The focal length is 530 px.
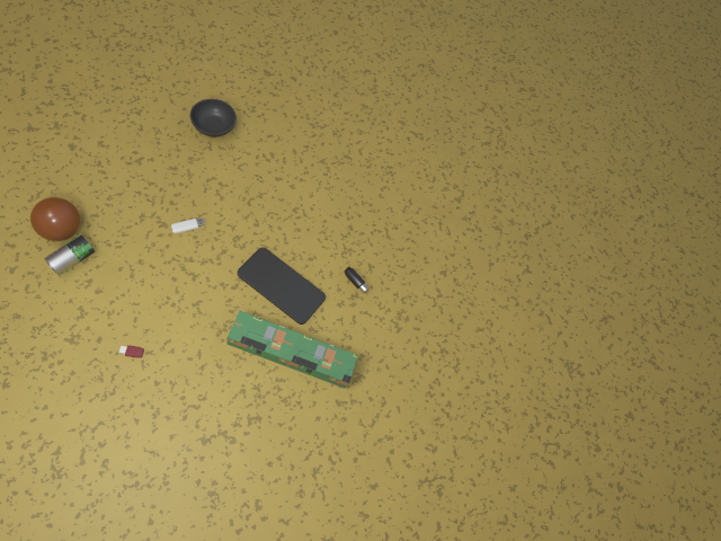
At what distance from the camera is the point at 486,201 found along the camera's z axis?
104.4 cm

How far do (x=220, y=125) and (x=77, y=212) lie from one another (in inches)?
11.89

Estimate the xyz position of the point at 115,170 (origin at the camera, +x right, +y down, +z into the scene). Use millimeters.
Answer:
(-414, -169, 897)

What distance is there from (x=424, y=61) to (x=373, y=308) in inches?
23.94

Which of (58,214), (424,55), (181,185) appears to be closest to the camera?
(58,214)

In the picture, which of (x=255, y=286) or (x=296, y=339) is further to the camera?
(x=255, y=286)

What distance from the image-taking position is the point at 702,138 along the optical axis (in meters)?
1.27

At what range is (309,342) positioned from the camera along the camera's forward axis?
80.6 centimetres

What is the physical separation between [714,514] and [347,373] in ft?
2.14

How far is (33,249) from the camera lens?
0.81 metres

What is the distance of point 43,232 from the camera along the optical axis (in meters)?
0.78

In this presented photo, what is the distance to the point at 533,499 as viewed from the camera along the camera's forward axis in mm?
815

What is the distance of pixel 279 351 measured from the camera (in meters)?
0.79

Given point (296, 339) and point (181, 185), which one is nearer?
point (296, 339)

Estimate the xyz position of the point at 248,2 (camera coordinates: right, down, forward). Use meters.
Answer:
(-0.239, -0.571, 1.133)

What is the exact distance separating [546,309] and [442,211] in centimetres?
26.4

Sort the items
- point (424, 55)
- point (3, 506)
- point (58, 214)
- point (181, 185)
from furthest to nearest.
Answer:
1. point (424, 55)
2. point (181, 185)
3. point (58, 214)
4. point (3, 506)

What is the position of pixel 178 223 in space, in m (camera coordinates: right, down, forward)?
(-0.299, -0.077, 0.871)

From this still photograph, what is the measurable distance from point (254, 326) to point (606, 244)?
720mm

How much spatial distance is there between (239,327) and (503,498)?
476 mm

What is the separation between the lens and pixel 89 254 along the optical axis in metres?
0.81

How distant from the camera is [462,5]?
4.221 ft

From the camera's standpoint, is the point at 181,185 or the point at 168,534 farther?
the point at 181,185
